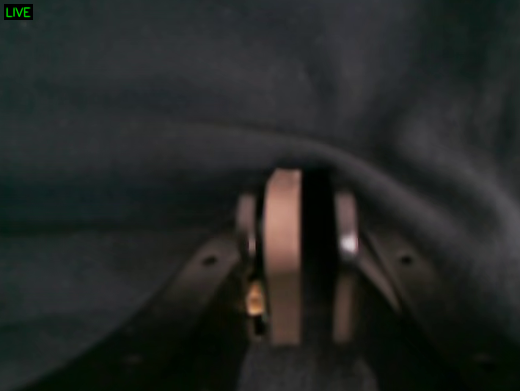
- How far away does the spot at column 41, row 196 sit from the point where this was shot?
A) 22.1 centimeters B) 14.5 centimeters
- B
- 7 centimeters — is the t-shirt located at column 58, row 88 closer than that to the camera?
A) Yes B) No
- B
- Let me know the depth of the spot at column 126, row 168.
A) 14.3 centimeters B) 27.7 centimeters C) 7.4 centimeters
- A
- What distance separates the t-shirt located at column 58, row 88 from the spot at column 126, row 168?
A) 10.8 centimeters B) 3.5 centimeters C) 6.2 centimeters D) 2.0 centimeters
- B
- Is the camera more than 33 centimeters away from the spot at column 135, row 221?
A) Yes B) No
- B
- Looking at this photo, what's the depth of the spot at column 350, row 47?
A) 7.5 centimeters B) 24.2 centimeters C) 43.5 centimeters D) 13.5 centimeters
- D
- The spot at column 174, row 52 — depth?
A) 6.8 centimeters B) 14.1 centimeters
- B
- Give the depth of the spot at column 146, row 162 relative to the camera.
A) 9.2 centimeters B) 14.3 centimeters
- B
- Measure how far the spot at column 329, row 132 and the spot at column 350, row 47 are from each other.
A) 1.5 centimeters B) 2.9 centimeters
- B
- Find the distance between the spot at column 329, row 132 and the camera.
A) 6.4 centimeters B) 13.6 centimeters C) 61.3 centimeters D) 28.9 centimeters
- B
